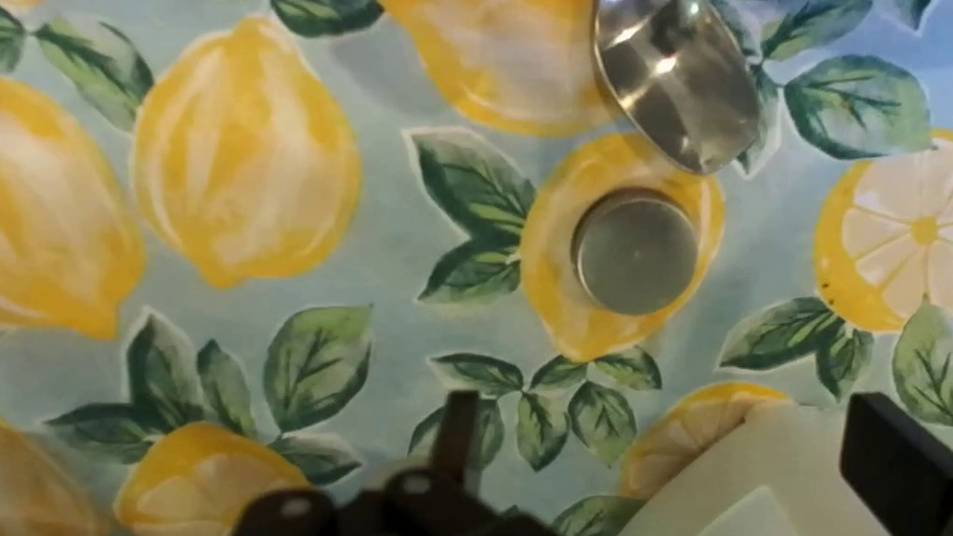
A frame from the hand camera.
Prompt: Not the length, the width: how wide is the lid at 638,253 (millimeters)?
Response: 42 millimeters or so.

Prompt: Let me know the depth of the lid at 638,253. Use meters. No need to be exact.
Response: Roughly 0.23 meters from the viewpoint.

